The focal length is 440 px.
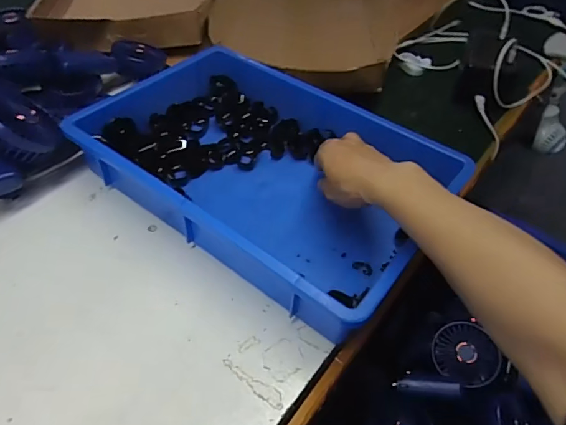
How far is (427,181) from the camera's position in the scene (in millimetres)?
407

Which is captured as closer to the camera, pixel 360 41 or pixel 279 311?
pixel 279 311

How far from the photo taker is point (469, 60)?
842 millimetres

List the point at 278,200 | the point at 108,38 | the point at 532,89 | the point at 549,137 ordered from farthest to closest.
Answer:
the point at 549,137, the point at 532,89, the point at 108,38, the point at 278,200

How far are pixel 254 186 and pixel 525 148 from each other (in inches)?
32.93

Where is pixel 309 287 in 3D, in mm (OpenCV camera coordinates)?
(24, 67, 397)

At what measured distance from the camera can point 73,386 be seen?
0.402 meters

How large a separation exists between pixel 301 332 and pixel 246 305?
66 millimetres

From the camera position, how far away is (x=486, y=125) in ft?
2.485

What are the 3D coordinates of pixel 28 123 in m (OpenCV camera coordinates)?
(-0.297, -0.103, 0.511)

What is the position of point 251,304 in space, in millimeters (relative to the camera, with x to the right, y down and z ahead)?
(-33, 99, 474)

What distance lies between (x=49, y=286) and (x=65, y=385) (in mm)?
116

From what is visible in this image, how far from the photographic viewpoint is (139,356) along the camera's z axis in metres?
0.426

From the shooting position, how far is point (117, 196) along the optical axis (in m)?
0.573

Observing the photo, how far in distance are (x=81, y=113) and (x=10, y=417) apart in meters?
0.356

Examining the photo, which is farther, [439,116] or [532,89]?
[532,89]

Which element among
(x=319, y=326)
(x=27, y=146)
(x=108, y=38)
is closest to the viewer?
(x=319, y=326)

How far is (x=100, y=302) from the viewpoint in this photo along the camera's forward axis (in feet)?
1.525

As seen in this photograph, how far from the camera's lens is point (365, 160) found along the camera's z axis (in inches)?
17.99

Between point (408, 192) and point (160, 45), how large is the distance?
57.0 cm

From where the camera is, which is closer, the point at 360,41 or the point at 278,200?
the point at 278,200

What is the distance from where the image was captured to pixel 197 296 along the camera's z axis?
47.7 cm

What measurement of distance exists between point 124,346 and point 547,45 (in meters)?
1.077
